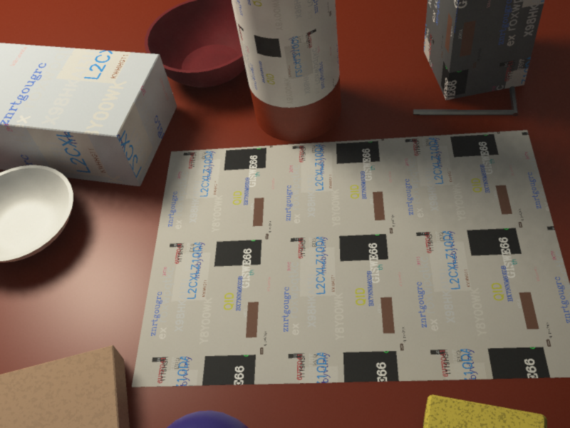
Query: Is the bowl @ (197, 43) nearer to the camera than pixel (159, 60), or the other way round?
Result: pixel (159, 60)
Query: How far away from the viewer does the hex key @ (476, 112) sit?
Result: around 53.9 cm
Query: what is distance of pixel (183, 297) to the camera
Result: around 46.9 cm
Query: Give me the depth of pixel (474, 350).
Result: around 42.0 cm
Query: Please tell me the depth of pixel (338, 311) as seen from the camera.
Result: around 44.8 cm
Query: In three-dimensional space, how far apart are pixel (130, 48) and the hex key @ (476, 112)?
Result: around 34.2 cm
